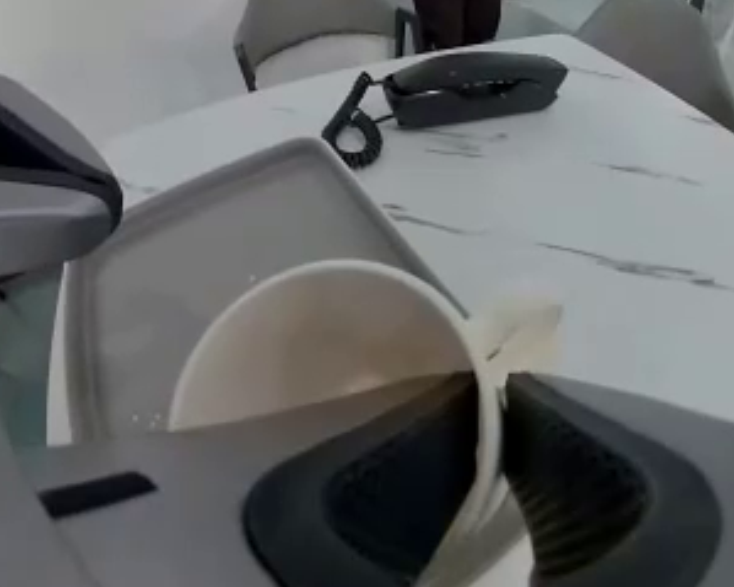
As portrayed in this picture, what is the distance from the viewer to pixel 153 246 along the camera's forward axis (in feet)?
0.942

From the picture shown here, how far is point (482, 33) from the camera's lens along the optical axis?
3.524ft

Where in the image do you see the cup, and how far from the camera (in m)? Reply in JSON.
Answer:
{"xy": [308, 345], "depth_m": 0.132}

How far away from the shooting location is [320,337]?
13.2 centimetres

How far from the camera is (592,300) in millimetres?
216

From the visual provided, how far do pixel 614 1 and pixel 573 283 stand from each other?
771 mm

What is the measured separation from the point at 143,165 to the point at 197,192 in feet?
0.439

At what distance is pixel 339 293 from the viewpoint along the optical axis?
0.122m

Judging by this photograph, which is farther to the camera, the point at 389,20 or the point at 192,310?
the point at 389,20

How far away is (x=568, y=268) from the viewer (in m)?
0.232

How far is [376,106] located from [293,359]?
0.322m

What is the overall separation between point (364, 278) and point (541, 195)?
22.2 centimetres

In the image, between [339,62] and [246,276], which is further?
[339,62]

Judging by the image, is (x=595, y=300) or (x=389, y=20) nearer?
(x=595, y=300)

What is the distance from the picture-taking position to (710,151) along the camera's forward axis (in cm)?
26.3

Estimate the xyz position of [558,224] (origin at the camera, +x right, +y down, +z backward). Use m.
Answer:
(0.144, -0.049, -0.253)

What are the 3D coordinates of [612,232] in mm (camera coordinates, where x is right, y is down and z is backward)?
(186, -41, -240)

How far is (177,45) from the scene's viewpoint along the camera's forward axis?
0.961m
